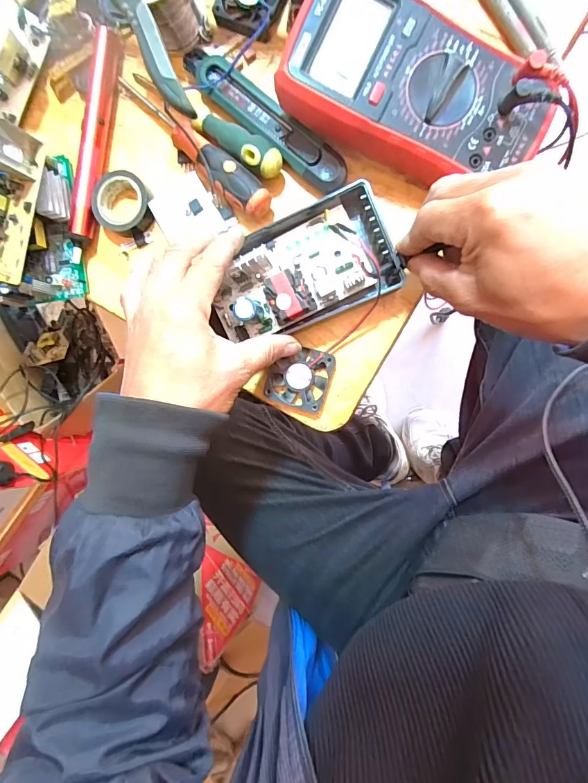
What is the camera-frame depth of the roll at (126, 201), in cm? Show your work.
Edges: (122, 170), (122, 233)
Actual size across the view ~ 5.5 cm
Size in the image = 233 - 170 = 63 px
Focal length ~ 400 px
Distance = focal length * actual size / size in the image = 400 * 5.5 / 63 = 34.9 cm
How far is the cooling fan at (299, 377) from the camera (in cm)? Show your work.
Edges: (313, 349), (293, 410)
Actual size across the view ~ 5.3 cm
Size in the image = sqrt((313 - 293)**2 + (410 - 349)**2) = 64 px
Distance = focal length * actual size / size in the image = 400 * 5.3 / 64 = 33.1 cm
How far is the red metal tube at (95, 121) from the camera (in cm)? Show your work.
Edges: (111, 29), (81, 241)
Actual size across the view ~ 18.2 cm
Size in the image = sqrt((111 - 81)**2 + (241 - 29)**2) = 214 px
Distance = focal length * actual size / size in the image = 400 * 18.2 / 214 = 34.0 cm
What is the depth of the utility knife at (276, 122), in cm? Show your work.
Edges: (188, 55), (344, 185)
Actual size across the view ~ 16.0 cm
Size in the image = sqrt((344 - 188)**2 + (185 - 55)**2) = 203 px
Distance = focal length * actual size / size in the image = 400 * 16.0 / 203 = 31.5 cm
